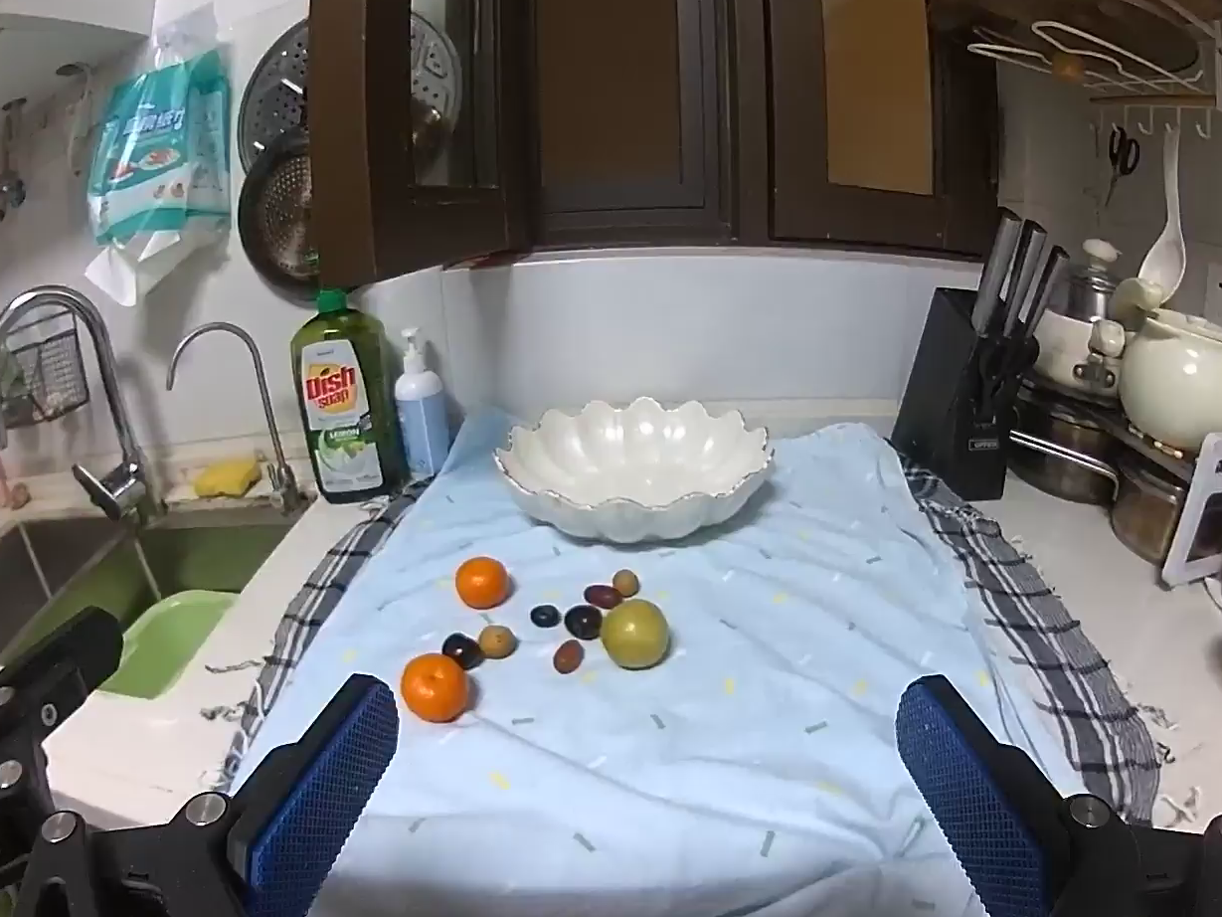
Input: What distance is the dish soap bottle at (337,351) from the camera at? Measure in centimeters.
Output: 59.8 cm.
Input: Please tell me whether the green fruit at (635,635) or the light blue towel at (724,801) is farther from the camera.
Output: The green fruit.
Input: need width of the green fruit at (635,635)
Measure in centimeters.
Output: 4.6 cm.
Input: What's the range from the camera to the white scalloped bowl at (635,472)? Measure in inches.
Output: 27.8 in.
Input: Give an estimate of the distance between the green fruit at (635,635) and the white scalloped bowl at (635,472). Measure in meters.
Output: 0.319 m.
